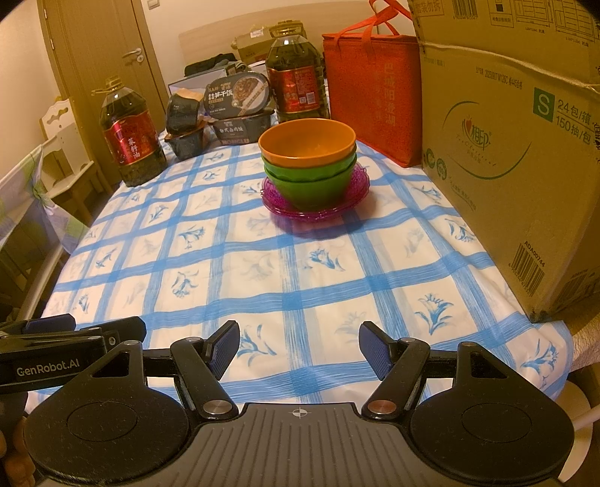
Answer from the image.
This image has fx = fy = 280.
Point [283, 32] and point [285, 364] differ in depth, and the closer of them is point [285, 364].
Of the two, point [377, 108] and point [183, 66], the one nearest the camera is point [377, 108].
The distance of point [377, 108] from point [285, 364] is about 53.4 cm.
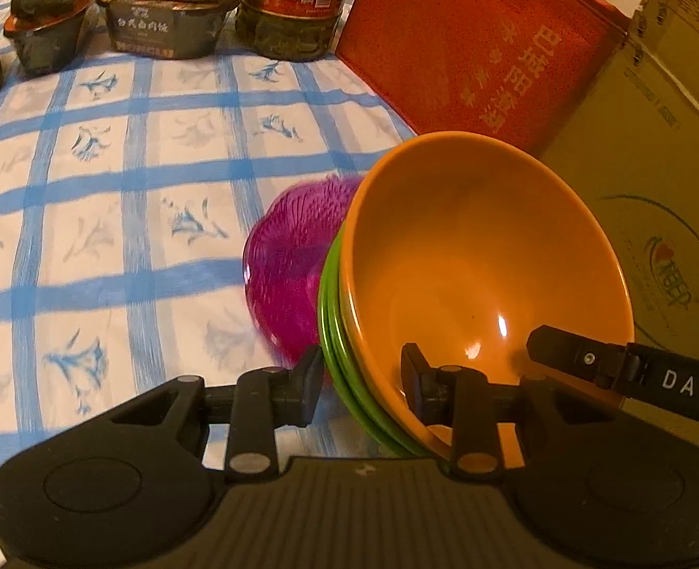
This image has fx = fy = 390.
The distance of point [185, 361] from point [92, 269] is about 11.4 cm.
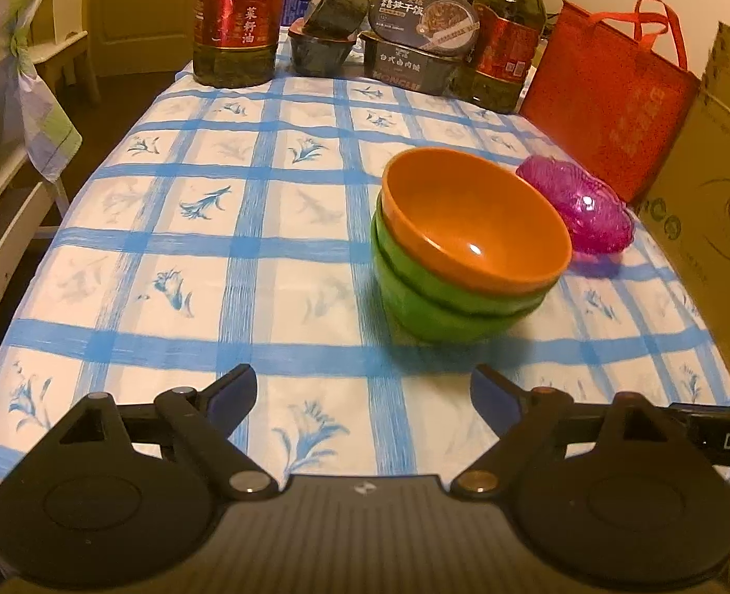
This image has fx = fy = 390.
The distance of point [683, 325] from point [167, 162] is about 69.6 cm.
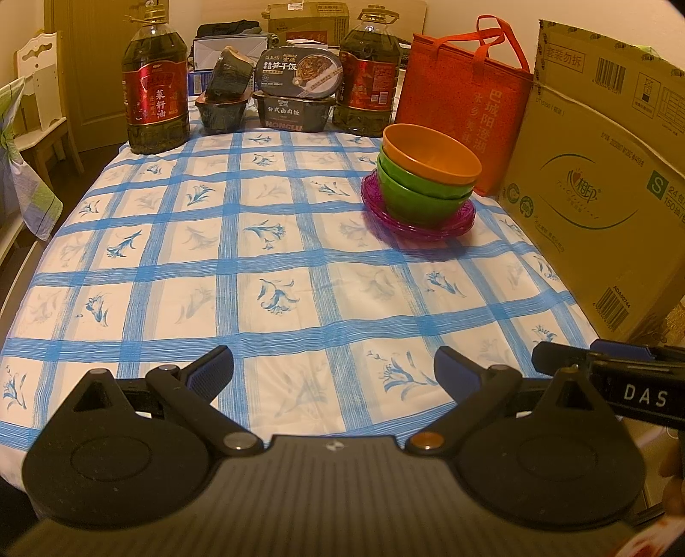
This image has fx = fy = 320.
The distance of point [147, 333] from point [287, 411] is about 17.3 cm.
